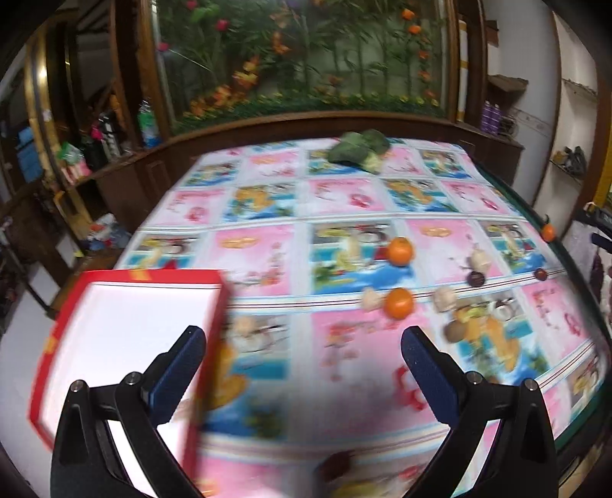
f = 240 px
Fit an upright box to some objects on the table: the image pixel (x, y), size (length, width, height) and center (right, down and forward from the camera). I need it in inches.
- orange fruit: [399, 303]; [1.1, 1.0, 1.0]; [3.5, 2.2, 8.3] in
- garlic bulb: [444, 299]; [0.8, 0.8, 0.9]; [5.7, 2.1, 8.4] in
- orange fruit: [400, 251]; [1.1, 0.9, 1.2]; [4.3, 0.3, 10.3] in

